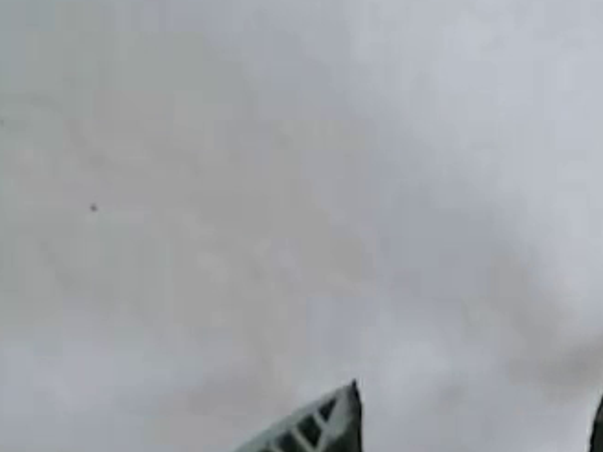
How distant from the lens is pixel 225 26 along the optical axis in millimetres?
129

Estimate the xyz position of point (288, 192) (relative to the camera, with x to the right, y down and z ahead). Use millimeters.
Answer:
(-2, -5, 131)

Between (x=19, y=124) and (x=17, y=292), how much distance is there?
0.026 meters

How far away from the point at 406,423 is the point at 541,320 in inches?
1.08

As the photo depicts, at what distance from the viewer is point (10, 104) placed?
0.134 m

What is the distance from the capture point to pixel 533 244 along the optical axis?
0.418 ft

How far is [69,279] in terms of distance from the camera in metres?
0.136

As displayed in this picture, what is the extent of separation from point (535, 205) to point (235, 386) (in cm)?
5.6

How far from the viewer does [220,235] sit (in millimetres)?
133

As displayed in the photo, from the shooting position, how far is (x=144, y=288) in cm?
13.5

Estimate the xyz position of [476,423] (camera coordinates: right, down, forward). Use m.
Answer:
(0.028, 0.032, 0.131)

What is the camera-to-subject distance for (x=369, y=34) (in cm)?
12.7

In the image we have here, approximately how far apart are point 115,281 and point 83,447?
0.028 meters

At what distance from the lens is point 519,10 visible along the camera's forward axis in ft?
0.409

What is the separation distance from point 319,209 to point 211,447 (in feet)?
0.139

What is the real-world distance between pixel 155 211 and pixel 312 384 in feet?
0.120

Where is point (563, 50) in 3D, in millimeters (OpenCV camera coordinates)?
(40, -27, 125)

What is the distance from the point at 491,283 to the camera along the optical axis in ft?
0.422
